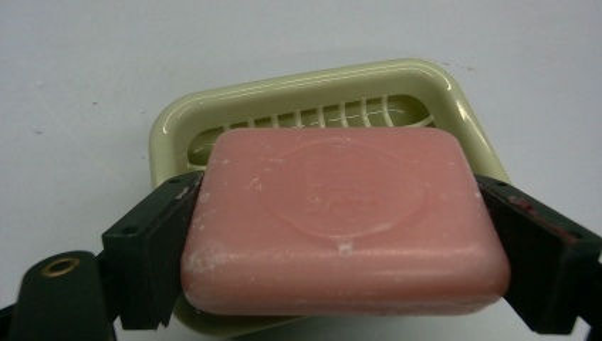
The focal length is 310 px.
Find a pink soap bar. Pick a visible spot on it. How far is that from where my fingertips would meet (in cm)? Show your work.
Where the fingertips would meet: at (327, 191), depth ≈ 11.4 cm
Pink soap bar: at (341, 228), depth ≈ 7.0 cm
Forward = object depth - fingertip depth = 7.0 - 11.4 = -4.4 cm
Right of the fingertips ≈ -0.1 cm
Down from the fingertips ≈ 0.5 cm
Distance = sqrt(forward^2 + right^2 + down^2) = sqrt((-4.4)^2 + (-0.1)^2 + 0.5^2) = 4.4 cm
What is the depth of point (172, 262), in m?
0.07
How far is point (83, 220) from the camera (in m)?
0.13
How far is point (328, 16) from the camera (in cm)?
17.9
